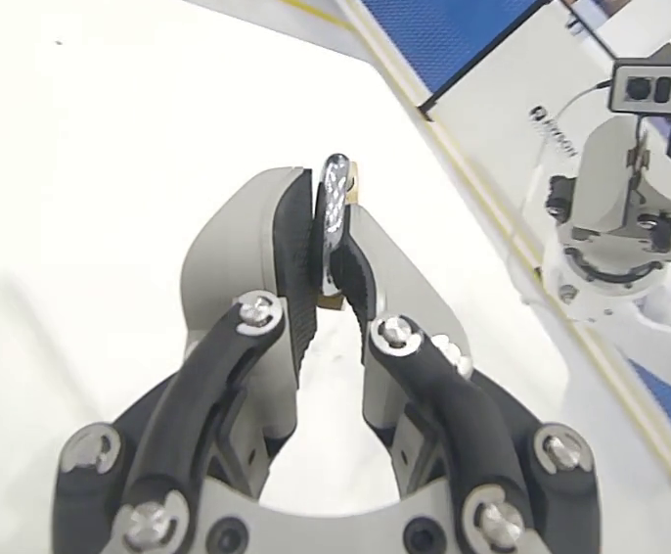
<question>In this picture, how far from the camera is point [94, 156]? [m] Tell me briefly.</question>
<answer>The distance between the lens and point [94, 156] is 0.277 meters.</answer>
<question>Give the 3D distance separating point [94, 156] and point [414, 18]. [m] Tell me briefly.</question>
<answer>The segment joining point [94, 156] and point [414, 18] has a length of 3.359 meters.</answer>
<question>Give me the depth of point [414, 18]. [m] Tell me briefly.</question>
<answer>Relative to the camera, point [414, 18] sits at a depth of 3.068 meters.</answer>
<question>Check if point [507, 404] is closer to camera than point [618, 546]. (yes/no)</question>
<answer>Yes.</answer>
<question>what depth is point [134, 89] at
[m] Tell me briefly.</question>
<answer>The range from the camera to point [134, 89] is 0.328 meters.</answer>
